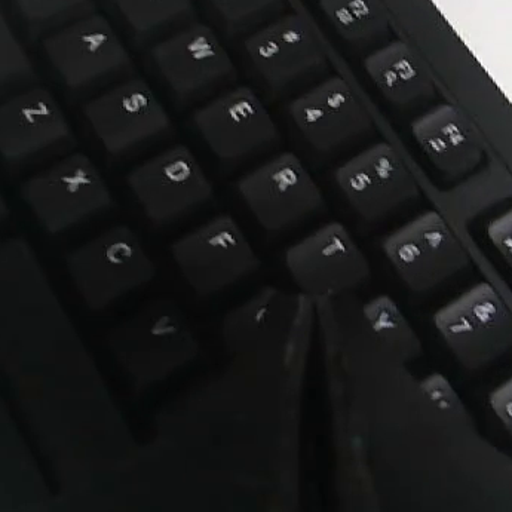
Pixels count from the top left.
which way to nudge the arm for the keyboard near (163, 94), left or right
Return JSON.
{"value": "left"}
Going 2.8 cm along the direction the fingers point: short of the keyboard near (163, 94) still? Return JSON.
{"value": true}
